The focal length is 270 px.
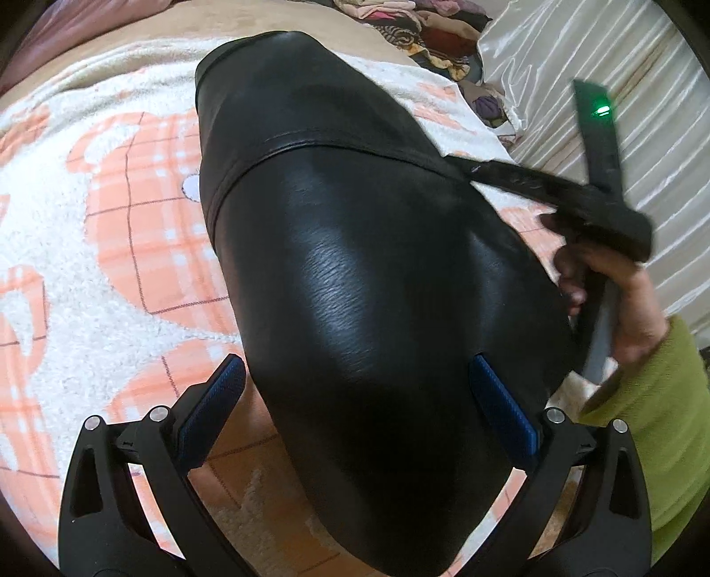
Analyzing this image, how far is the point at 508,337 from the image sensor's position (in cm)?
10.7

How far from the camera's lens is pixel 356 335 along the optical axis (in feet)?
0.282

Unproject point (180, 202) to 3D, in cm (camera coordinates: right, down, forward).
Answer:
(-11.5, -5.4, 14.9)

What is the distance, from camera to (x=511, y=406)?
71 mm

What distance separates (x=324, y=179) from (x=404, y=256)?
0.041 m

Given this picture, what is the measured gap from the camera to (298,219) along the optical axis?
93mm

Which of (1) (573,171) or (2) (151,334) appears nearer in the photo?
(2) (151,334)

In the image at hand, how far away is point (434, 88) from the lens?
0.481m

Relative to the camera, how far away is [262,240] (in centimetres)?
9.5

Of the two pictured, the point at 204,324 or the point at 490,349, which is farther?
the point at 204,324

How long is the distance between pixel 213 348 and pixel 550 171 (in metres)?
1.702

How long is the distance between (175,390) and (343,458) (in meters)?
0.086

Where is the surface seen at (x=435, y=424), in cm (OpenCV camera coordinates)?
(2.9, 5.1, 8.6)

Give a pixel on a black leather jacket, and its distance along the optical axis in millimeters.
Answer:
(355, 274), 90 millimeters

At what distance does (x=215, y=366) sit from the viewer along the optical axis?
118 millimetres

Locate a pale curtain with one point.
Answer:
(644, 132)

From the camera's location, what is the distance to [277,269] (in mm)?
93

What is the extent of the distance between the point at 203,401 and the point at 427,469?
0.274 ft

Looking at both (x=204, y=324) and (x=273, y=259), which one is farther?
(x=204, y=324)
